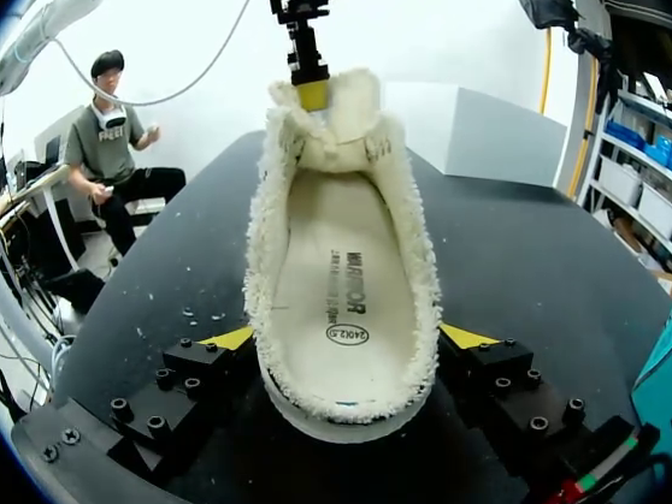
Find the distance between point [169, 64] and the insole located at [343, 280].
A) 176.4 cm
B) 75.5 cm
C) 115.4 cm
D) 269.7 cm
A)
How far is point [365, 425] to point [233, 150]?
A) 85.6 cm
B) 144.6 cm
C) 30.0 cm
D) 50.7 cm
D)
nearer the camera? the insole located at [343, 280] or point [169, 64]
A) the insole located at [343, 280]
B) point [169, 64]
A)
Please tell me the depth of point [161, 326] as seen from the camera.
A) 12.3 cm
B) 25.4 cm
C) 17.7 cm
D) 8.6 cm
A)
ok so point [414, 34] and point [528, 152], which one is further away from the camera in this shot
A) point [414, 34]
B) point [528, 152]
A)
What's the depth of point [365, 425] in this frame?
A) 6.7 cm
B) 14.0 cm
A)
